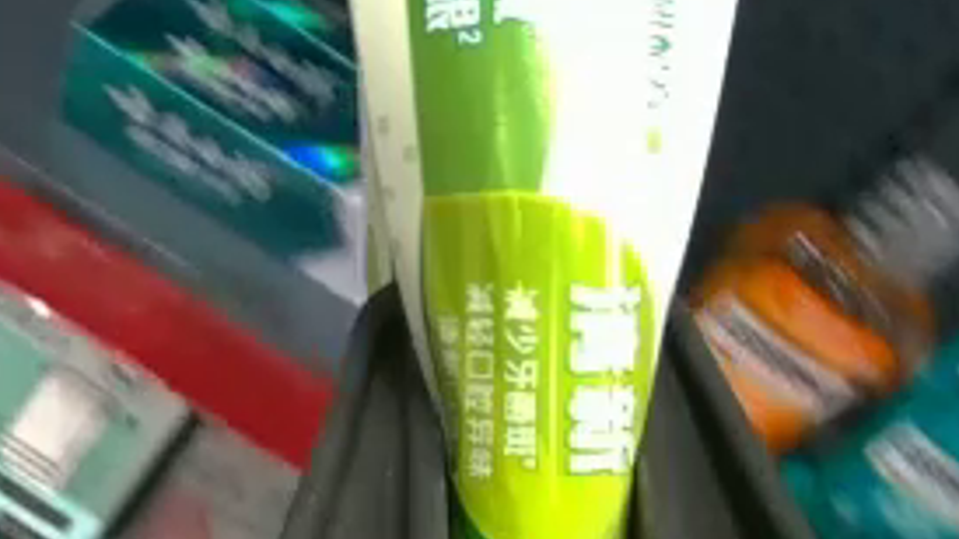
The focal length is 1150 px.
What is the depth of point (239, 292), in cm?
45.1
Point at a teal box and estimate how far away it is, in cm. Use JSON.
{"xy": [180, 99], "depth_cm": 43.3}
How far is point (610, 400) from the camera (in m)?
0.079
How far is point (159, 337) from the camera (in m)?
0.447
